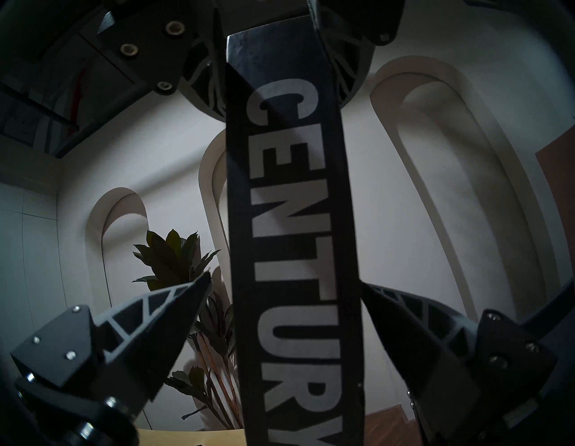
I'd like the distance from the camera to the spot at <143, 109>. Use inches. about 70.4 in
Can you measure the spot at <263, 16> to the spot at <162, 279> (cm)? about 321.0 cm
